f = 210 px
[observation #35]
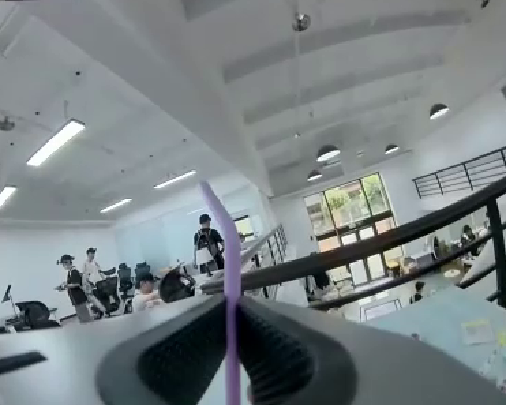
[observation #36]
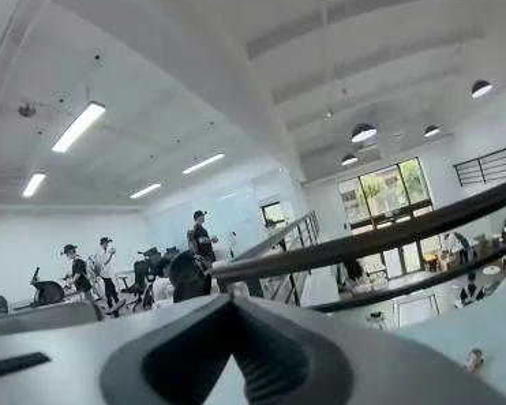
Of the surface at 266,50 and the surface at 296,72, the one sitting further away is the surface at 296,72.
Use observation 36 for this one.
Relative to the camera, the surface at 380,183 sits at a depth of 6.06m.
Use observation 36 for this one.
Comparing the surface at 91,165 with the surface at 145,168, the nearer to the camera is the surface at 91,165.
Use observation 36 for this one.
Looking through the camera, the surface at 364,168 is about 6.16m away.
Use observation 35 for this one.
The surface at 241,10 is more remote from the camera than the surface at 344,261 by 1.06m.
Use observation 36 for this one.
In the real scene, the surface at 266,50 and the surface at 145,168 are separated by 4.50m, point to point.
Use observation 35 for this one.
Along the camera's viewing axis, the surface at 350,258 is 0.82m out.
